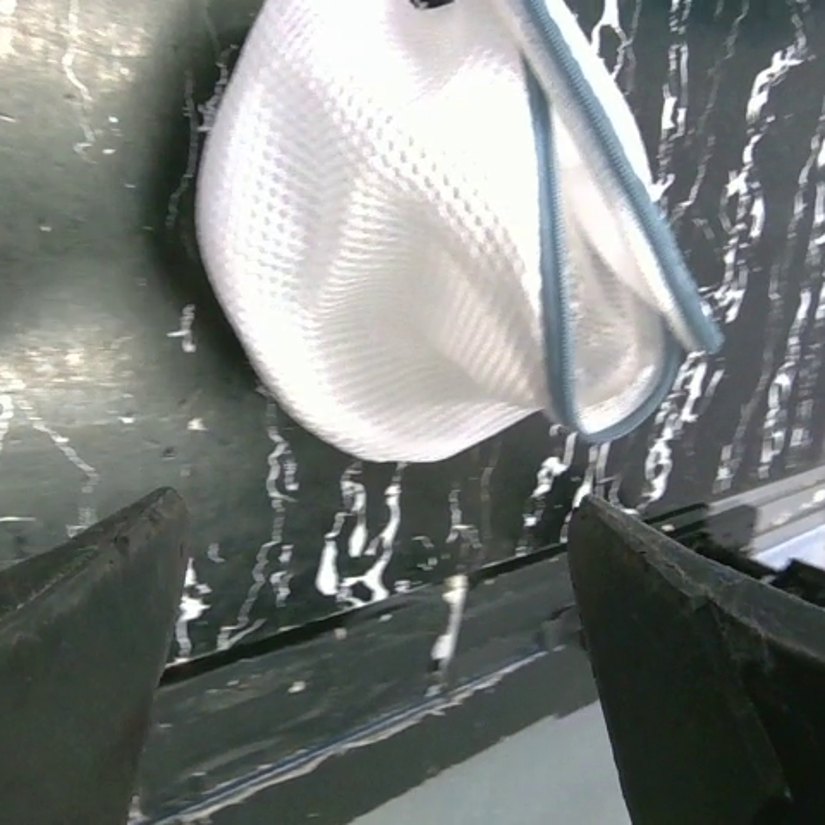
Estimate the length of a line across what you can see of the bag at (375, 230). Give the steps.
True span ≈ 12.6 cm
Opposite edges: (198, 230), (667, 230)
Span in the image = 667 - 198 = 469 px
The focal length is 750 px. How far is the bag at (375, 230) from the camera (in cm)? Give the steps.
Distance = focal length * true span / span in the image = 750 * 12.6 / 469 = 20.1 cm
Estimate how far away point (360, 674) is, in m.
0.358
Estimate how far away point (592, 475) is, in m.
0.432
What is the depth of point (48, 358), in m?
0.227
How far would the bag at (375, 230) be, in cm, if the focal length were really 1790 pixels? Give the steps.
Distance = focal length * true span / span in the image = 1790 * 12.6 / 469 = 48.1 cm
